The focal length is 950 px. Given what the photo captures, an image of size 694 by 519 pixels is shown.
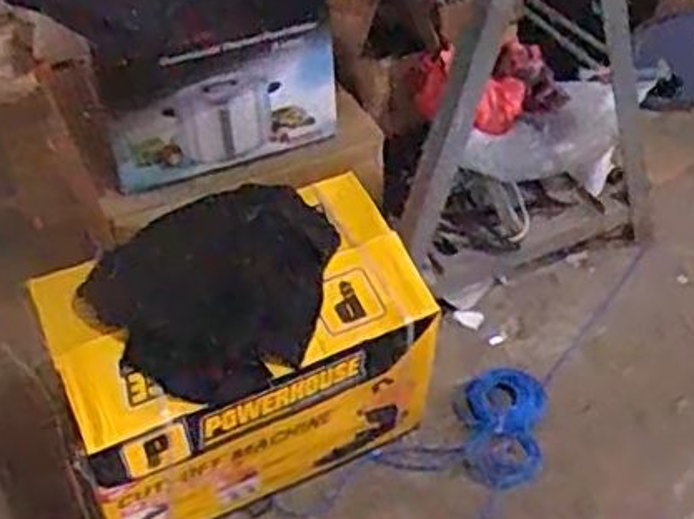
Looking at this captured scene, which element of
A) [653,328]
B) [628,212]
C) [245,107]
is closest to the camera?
[245,107]

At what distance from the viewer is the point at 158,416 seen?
4.422 feet

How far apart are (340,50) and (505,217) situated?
1.692ft

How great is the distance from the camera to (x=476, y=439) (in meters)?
1.791

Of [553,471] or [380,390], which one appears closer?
[380,390]

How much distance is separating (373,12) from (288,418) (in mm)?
856

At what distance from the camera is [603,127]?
6.681 feet

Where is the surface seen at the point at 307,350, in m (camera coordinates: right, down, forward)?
(-0.057, 0.131, 1.430)

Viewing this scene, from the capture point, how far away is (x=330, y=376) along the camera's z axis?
1.465 meters

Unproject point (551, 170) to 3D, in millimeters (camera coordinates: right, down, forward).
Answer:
(450, -195, 2065)

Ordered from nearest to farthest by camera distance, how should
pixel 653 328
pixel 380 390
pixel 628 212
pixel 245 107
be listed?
1. pixel 380 390
2. pixel 245 107
3. pixel 653 328
4. pixel 628 212

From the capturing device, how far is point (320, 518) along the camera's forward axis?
68.16 inches

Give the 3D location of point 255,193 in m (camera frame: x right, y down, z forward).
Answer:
(-0.147, -0.108, 1.557)

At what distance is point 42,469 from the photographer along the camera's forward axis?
1721 mm

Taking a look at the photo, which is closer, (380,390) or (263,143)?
(380,390)

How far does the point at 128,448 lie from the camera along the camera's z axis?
1337mm

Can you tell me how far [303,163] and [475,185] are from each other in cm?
39.5

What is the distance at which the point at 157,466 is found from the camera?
1.403 metres

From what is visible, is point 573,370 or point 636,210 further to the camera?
point 636,210

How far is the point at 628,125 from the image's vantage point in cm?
234.6

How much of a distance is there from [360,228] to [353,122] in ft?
1.343

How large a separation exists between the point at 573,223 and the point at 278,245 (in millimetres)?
870

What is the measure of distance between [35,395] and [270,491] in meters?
0.467
